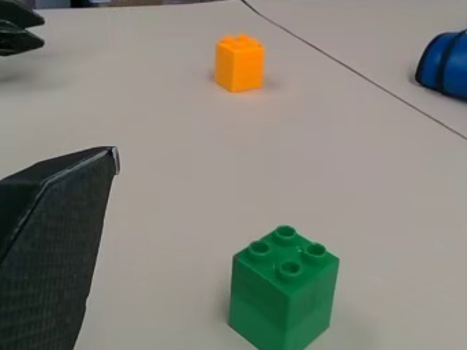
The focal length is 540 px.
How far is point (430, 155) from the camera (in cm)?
39.1
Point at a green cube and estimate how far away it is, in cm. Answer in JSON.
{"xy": [283, 294], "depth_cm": 20.0}
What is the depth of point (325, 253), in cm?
21.5
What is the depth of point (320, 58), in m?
0.562
